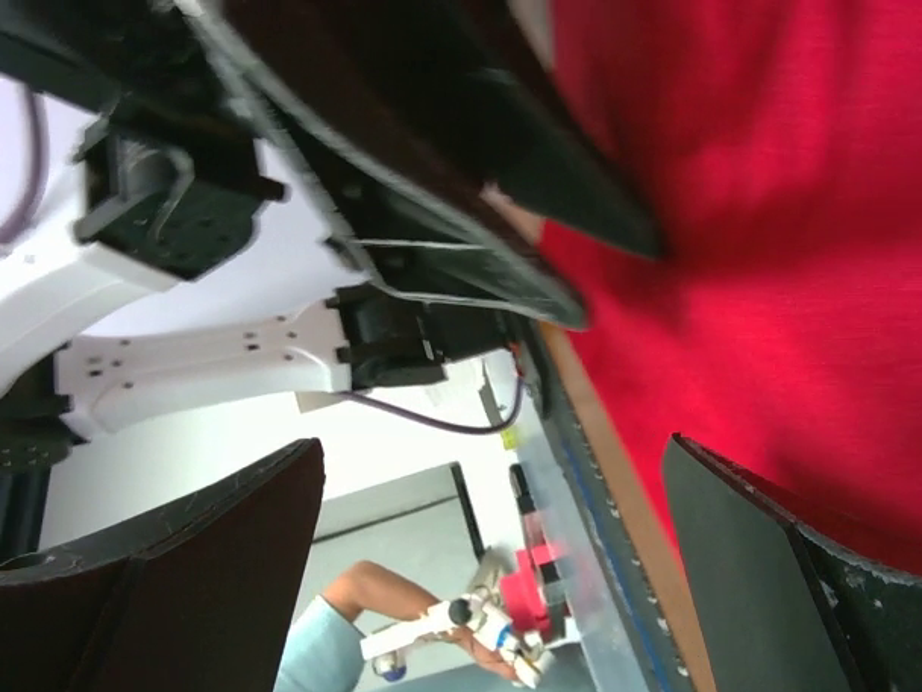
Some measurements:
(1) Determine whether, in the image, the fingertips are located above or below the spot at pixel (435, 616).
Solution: above
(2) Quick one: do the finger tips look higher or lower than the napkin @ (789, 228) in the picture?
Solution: lower
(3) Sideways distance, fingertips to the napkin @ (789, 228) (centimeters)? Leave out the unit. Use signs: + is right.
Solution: 5.8
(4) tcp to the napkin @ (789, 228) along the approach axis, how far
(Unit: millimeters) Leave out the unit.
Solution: 13
